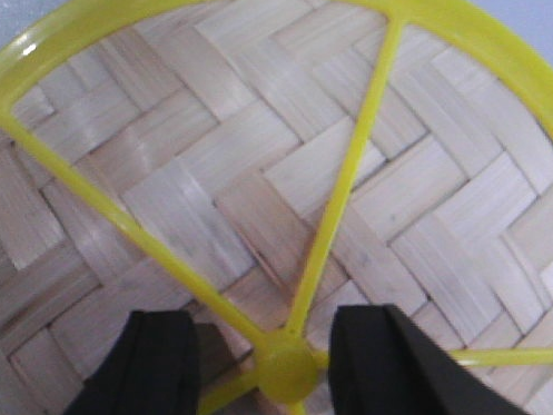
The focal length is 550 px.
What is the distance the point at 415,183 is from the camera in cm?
14.5

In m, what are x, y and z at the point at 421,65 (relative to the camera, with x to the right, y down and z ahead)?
(0.040, -0.039, 0.153)

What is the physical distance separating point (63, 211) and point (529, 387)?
0.428 ft

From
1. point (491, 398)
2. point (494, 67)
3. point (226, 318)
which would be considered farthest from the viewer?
point (494, 67)

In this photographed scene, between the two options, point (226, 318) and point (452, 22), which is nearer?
point (226, 318)

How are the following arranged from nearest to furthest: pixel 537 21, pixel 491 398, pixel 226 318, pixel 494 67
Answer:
pixel 491 398 → pixel 226 318 → pixel 494 67 → pixel 537 21

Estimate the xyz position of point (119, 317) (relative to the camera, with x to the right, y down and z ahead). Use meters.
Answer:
(-0.038, 0.027, 0.133)

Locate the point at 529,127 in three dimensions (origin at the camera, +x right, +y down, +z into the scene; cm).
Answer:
(7.0, -2.2, 15.7)

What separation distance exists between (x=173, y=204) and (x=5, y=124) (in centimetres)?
5.2

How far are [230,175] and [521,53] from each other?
3.63 inches

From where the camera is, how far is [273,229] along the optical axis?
136mm

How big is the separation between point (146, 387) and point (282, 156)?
72 mm

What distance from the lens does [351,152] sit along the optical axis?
0.468 ft

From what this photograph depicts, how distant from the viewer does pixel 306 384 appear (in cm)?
12.9

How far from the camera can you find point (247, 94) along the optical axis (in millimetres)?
144

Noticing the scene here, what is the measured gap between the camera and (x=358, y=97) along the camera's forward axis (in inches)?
5.80

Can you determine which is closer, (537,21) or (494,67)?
(494,67)

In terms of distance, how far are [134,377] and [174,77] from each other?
83mm

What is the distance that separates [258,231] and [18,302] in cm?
6.3

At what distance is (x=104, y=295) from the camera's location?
13.4 centimetres

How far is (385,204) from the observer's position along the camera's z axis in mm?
142

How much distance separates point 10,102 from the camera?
145 millimetres

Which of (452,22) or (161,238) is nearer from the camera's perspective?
(161,238)
